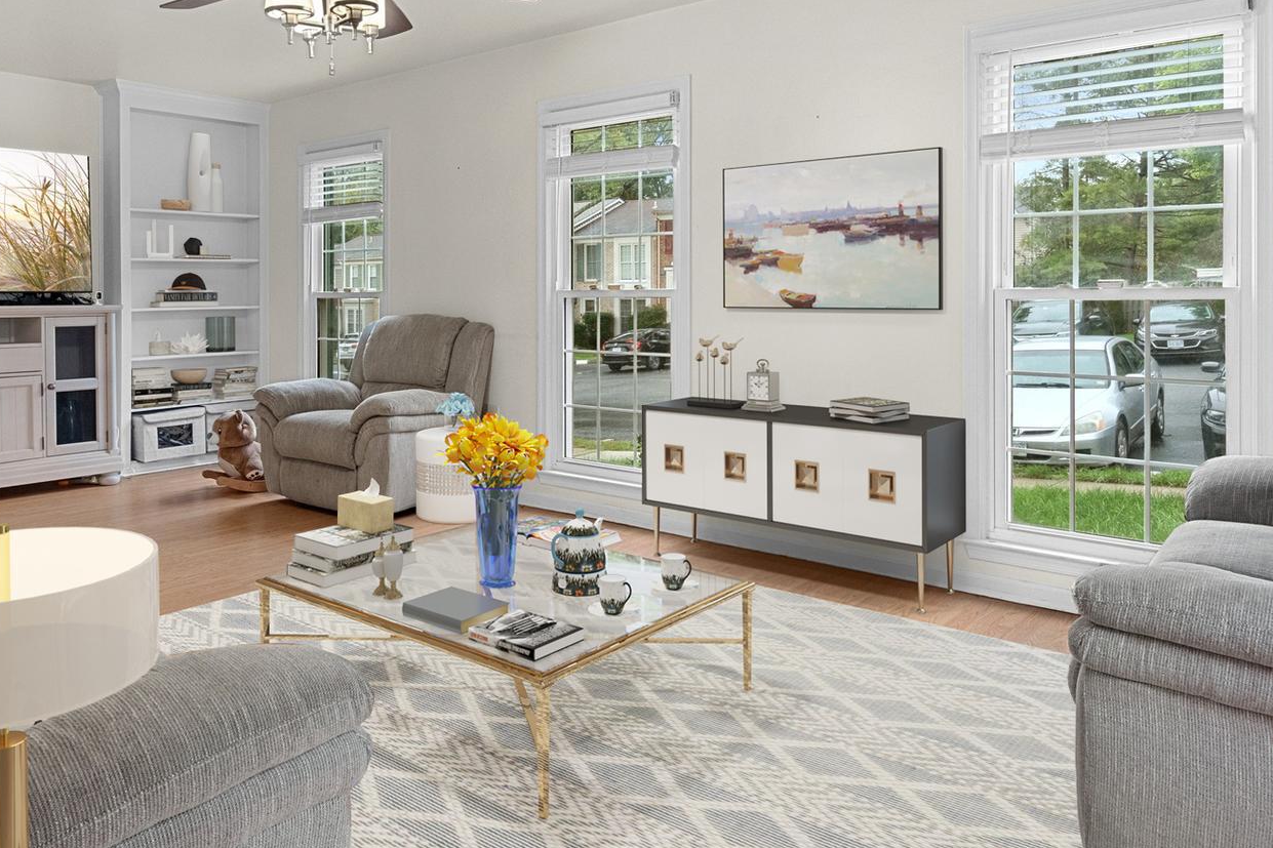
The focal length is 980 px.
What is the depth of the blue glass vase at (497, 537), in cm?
286.5
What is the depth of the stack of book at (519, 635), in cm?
239.6
